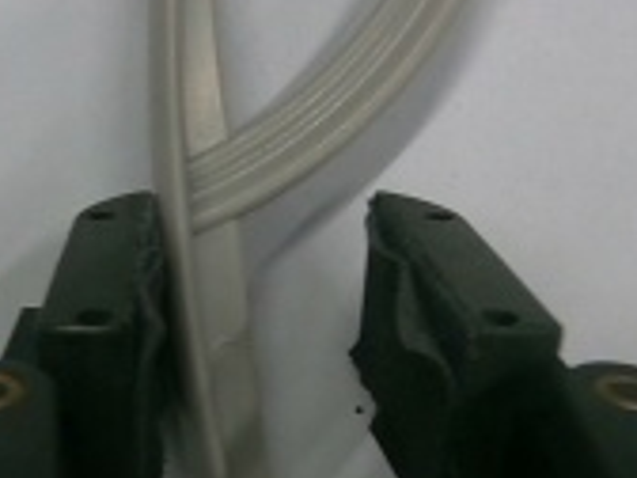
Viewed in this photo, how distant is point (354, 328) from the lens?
0.114 meters

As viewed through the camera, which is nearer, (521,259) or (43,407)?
(43,407)

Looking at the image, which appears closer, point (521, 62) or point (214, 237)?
point (214, 237)

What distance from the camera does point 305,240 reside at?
110 millimetres

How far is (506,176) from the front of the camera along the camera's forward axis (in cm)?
12.4

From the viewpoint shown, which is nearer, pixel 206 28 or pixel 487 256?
pixel 487 256

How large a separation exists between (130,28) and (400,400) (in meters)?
0.070

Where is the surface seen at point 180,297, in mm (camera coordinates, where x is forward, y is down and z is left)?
(95, 7, 16)

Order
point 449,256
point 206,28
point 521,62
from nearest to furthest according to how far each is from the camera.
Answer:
point 449,256 → point 206,28 → point 521,62

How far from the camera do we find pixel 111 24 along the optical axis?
0.401ft

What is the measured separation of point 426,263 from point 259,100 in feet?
0.131

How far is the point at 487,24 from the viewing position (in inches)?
5.16

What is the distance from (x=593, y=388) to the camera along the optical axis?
75mm

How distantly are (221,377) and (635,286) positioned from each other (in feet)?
0.202

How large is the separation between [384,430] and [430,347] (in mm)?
25

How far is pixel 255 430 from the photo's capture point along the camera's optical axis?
0.318ft

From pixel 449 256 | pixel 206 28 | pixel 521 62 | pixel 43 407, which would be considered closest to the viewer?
pixel 43 407

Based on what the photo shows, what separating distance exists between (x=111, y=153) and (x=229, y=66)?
2.1 cm

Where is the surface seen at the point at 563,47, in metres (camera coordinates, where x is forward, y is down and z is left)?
(0.132, -0.028, -0.036)

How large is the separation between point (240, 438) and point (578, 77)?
0.076 metres

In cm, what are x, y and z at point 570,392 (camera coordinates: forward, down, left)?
(7.4, 1.3, -2.2)

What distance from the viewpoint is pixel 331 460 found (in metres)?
0.108

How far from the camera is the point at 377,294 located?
0.315 ft
